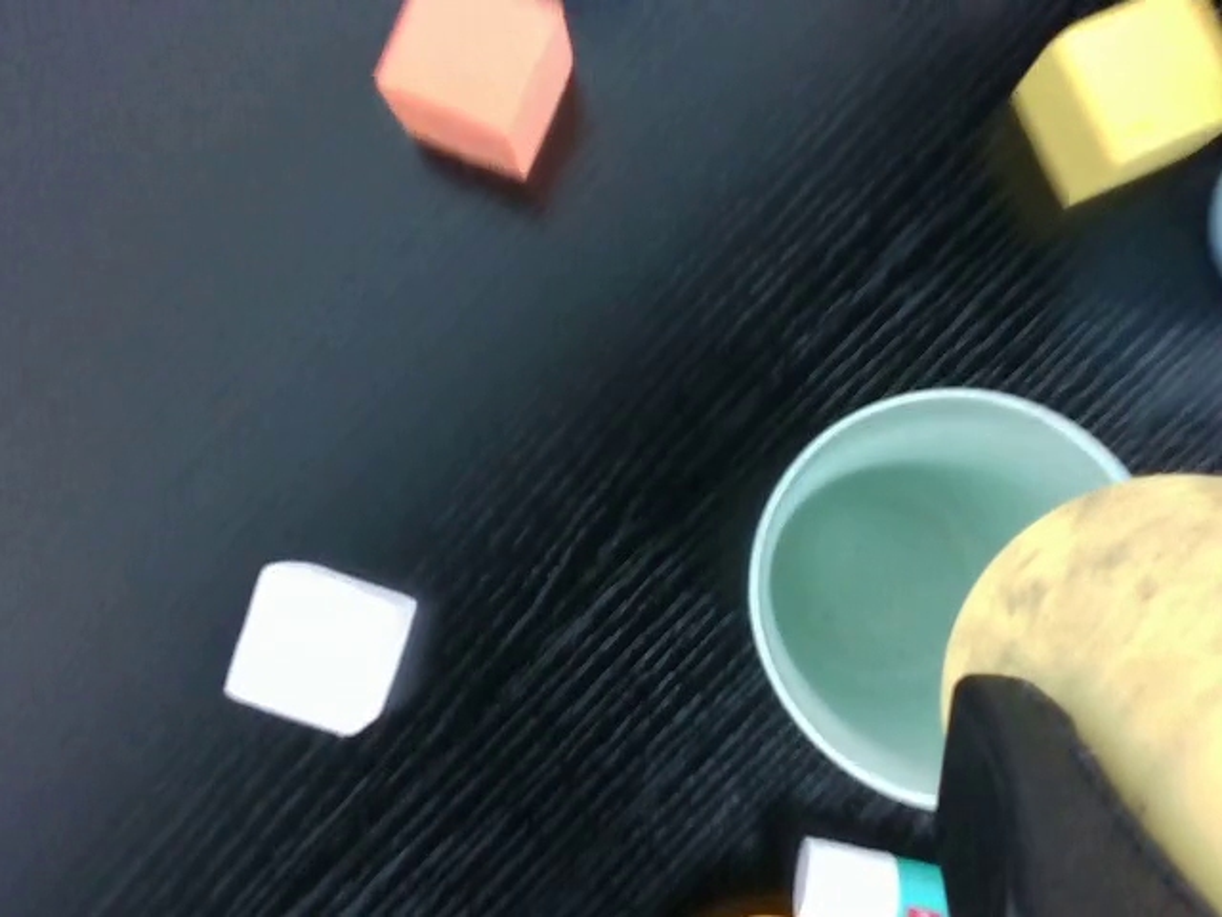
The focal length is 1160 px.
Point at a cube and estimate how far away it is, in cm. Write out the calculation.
Pixel: (325, 631)
Opposite edges: (245, 623), (399, 674)
Size in the image = √((399 − 245)² + (674 − 623)²) = 162 px
Real size ≈ 4.1 cm
Depth = focal length × real size / size in the image = 1160 × 4.1 / 162 = 29.4 cm
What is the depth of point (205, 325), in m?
0.335
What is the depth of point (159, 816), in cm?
31.5
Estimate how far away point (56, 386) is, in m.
0.335
